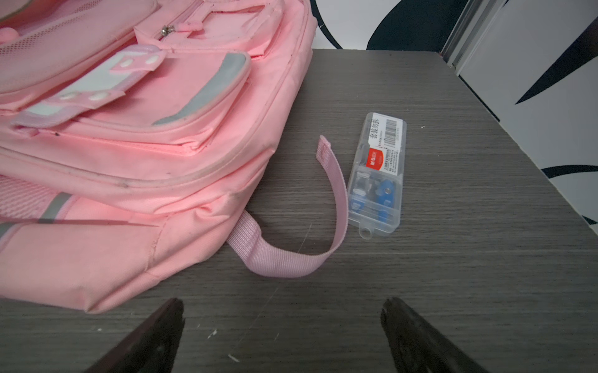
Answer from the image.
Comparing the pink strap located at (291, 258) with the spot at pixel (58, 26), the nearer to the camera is the pink strap located at (291, 258).
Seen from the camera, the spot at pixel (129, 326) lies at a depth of 5.1 inches.
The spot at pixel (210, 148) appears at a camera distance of 5.4 inches.
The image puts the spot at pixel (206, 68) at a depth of 7.3 inches.
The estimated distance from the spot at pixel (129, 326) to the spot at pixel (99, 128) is 4.7 inches.
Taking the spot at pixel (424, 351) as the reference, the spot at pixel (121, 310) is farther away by 2.4 inches.
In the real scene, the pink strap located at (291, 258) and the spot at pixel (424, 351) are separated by 3.1 inches, point to point.
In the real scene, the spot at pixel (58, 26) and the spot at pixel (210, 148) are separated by 10.1 inches, point to point.
